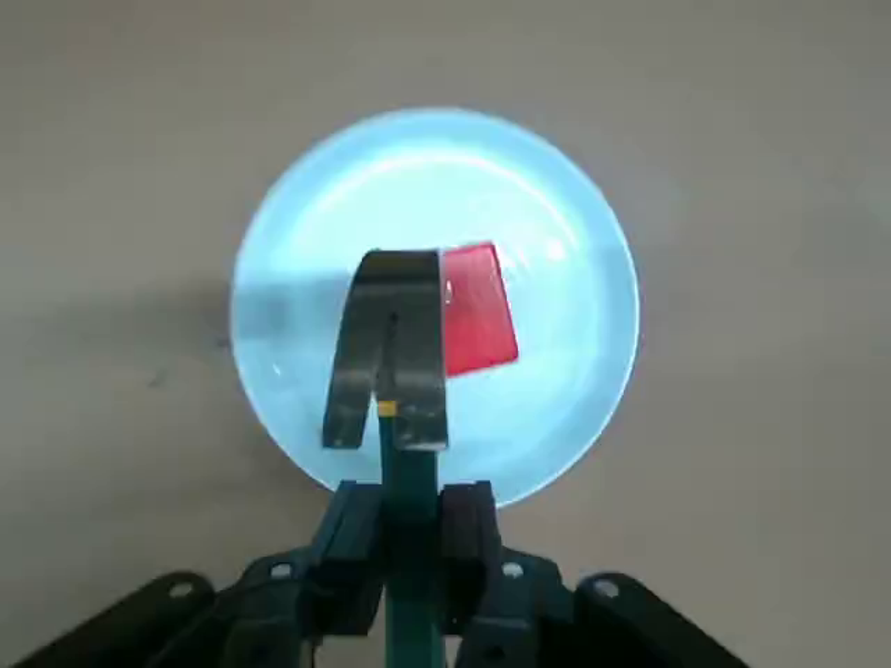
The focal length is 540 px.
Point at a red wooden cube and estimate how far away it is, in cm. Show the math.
Pixel: (476, 309)
Opposite edges: (459, 247), (484, 369)
Apparent span = √((484 − 459)² + (369 − 247)²) = 125 px
Actual span ≈ 5.1 cm
Depth = focal length × actual span / apparent span = 540 × 5.1 / 125 = 22.0 cm
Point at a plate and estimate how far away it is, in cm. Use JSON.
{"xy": [557, 390], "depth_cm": 27.4}
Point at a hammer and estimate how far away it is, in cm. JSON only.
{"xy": [411, 473], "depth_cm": 12.3}
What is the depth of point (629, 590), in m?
0.096
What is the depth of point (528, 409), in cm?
27.4
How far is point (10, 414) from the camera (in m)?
0.254
